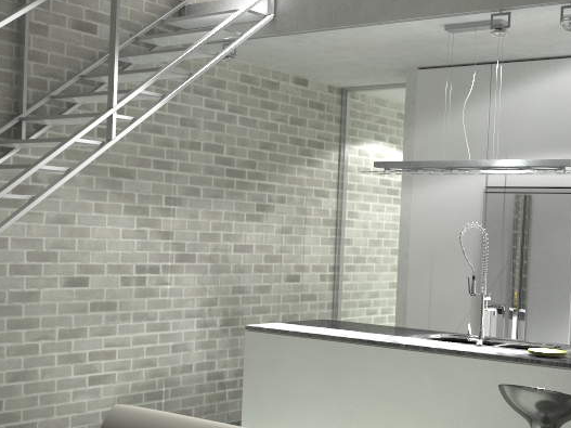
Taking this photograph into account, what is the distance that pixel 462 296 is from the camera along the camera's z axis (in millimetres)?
7516

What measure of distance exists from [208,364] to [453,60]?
3.09m

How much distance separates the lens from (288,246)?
8534mm

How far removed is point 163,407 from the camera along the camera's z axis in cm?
735

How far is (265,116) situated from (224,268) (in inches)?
53.8

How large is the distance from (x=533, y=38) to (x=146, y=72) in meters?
2.61

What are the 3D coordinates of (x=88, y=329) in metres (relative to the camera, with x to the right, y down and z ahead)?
(-1.38, 0.82, 6.77)

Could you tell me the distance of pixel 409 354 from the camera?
5607 mm

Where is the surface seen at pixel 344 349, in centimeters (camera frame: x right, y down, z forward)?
(36, 84, 589)

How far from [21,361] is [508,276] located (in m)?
3.58

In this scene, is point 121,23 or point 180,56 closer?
point 180,56

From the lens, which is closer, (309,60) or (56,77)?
(56,77)

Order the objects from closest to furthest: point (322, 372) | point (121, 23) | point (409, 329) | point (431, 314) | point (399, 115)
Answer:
point (322, 372)
point (409, 329)
point (121, 23)
point (431, 314)
point (399, 115)

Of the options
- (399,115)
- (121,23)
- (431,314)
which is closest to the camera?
(121,23)

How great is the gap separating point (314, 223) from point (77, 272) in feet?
9.04

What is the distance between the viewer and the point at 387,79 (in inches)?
336

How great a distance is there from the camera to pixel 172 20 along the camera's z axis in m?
7.13

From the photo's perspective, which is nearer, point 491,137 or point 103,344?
point 103,344

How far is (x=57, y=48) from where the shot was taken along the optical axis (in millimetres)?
6547

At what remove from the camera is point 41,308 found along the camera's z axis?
21.2ft

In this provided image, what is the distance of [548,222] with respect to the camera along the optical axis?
23.1 feet

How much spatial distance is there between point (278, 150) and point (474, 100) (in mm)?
1792

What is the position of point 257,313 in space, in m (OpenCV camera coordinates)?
(-0.24, 0.85, 8.21)
